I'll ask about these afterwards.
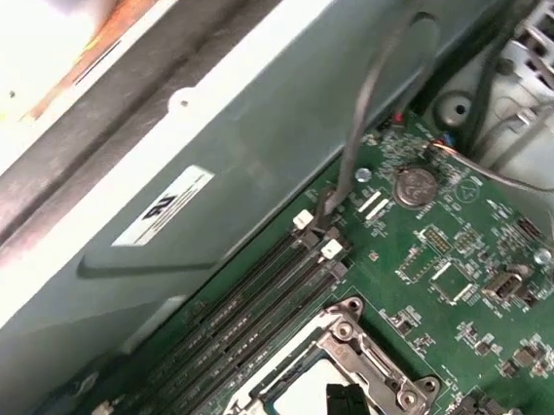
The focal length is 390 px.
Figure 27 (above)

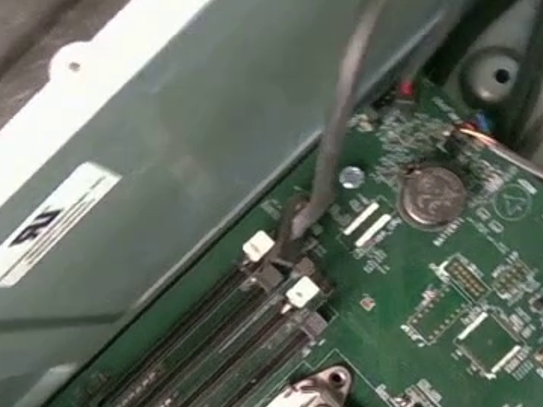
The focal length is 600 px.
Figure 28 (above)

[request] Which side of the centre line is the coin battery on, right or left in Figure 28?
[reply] Right
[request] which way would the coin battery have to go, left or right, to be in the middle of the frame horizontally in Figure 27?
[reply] Left
